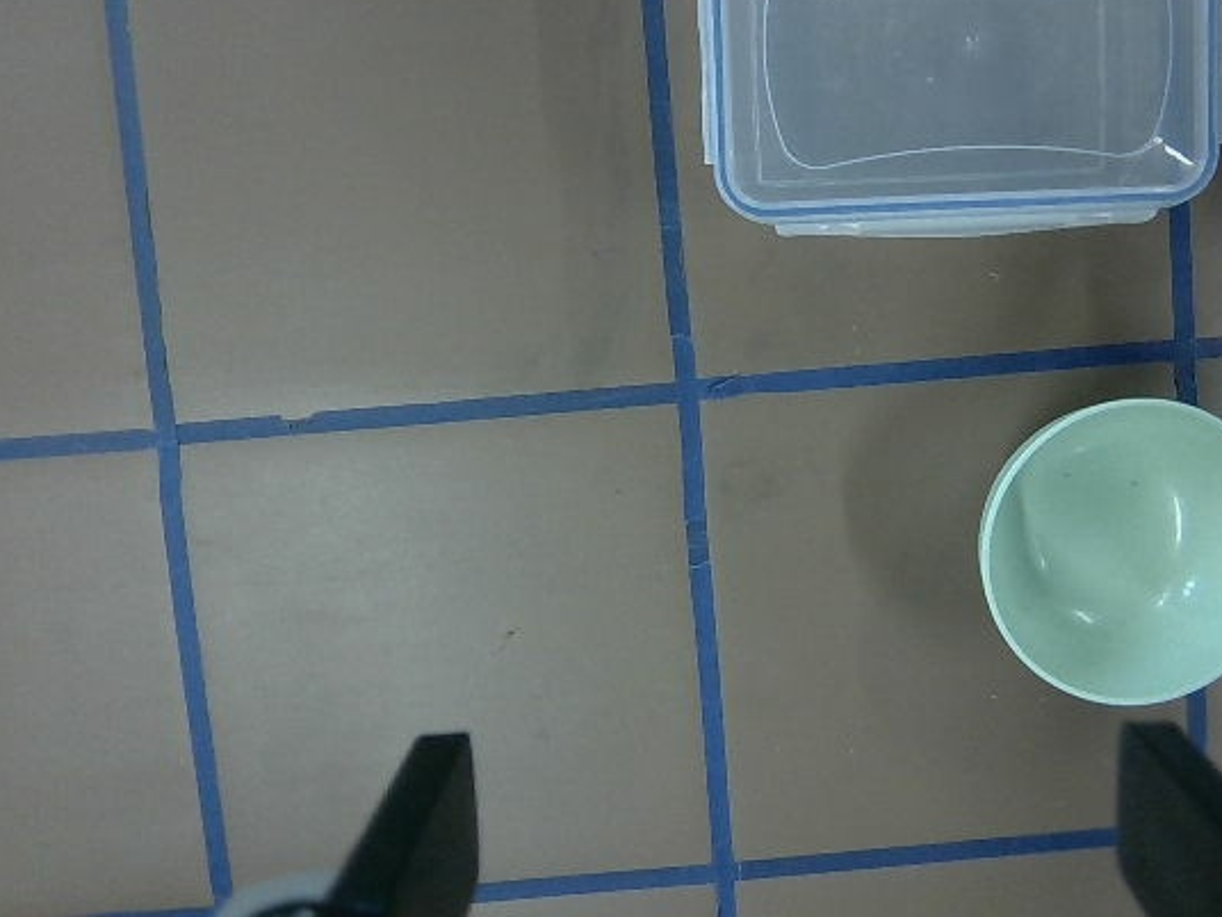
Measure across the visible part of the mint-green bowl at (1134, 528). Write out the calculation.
Real size ≈ 13.2 cm
Edge pixels: (1135, 400), (1135, 703)
Apparent size = 703 - 400 = 303 px
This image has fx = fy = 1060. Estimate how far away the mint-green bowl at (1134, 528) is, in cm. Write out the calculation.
Depth = focal length × real size / apparent size = 1060 × 13.2 / 303 = 46.2 cm
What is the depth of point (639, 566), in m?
0.504
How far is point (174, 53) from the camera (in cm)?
48.0
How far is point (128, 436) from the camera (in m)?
0.493
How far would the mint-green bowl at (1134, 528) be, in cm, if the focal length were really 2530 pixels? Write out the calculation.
Depth = focal length × real size / apparent size = 2530 × 13.2 / 303 = 110.2 cm
